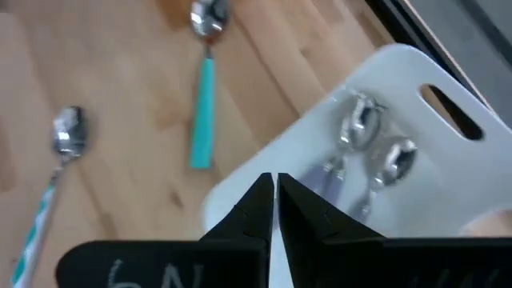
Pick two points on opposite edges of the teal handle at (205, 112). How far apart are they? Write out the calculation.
Physical span ≈ 11.1 cm
Edge pixels: (199, 168), (212, 58)
Span in pixels = sqrt((212 - 199)^2 + (168 - 58)^2) = 111 px
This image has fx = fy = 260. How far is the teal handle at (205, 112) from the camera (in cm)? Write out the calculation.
Distance = focal length * physical span / span in pixels = 260 * 11.1 / 111 = 26.0 cm
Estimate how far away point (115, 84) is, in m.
0.267
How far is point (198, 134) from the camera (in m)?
0.246
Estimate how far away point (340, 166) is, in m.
0.234
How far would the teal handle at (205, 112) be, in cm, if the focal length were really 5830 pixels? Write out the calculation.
Distance = focal length * physical span / span in pixels = 5830 * 11.1 / 111 = 583.0 cm
